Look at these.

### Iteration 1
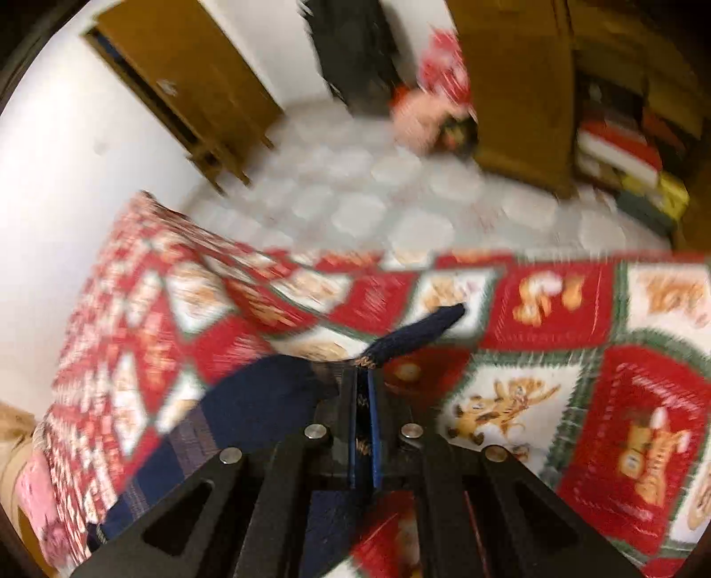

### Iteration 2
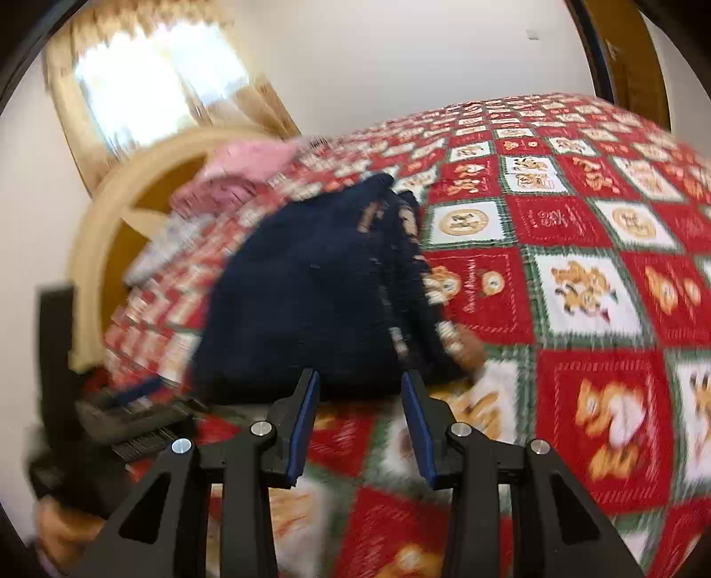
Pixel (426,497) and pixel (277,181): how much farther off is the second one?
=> 77.3cm
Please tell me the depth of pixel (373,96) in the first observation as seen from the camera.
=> 114.2cm
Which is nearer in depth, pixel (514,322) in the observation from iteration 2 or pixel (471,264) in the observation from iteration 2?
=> pixel (514,322) in the observation from iteration 2
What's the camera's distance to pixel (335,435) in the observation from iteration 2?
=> 15.5cm
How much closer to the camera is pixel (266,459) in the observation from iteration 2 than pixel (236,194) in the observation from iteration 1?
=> 145.6cm
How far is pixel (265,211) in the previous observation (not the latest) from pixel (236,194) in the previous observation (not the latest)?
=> 45.3cm
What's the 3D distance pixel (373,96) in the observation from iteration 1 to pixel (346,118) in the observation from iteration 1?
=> 36.1cm
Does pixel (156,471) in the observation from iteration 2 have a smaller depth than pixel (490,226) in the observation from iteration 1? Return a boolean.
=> true
